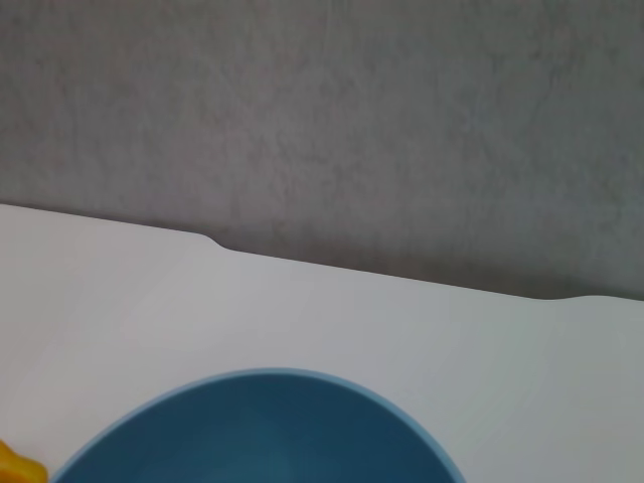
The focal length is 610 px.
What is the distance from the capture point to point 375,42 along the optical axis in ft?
1.739

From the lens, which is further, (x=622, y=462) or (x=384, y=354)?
(x=384, y=354)

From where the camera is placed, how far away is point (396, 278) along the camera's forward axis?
0.597 metres

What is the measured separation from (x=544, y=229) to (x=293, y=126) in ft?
0.844

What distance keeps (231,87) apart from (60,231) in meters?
0.277

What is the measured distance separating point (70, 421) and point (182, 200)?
32.5 centimetres

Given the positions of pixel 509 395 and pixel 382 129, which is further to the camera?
pixel 382 129

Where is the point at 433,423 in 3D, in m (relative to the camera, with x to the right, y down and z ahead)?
(0.070, 0.121, 0.412)

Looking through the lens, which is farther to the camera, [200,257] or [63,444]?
[200,257]

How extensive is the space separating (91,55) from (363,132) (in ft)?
1.006

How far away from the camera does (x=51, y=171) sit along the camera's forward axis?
74.8 cm

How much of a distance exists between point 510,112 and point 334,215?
205 mm

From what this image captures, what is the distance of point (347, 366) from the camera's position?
47.0cm

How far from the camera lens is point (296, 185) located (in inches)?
24.92

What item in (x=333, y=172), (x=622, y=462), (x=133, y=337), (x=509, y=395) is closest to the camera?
(x=622, y=462)

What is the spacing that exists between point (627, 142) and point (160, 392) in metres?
0.414

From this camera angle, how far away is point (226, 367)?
0.474 m

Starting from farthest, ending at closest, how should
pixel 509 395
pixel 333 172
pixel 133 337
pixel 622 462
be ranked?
1. pixel 333 172
2. pixel 133 337
3. pixel 509 395
4. pixel 622 462

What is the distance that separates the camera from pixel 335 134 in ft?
1.928

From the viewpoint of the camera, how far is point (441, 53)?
51.4 centimetres

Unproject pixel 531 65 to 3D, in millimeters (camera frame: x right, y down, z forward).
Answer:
(163, -142, 493)

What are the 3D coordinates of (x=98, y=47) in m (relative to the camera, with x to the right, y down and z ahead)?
(-0.240, -0.203, 0.639)

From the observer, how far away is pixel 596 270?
561 mm
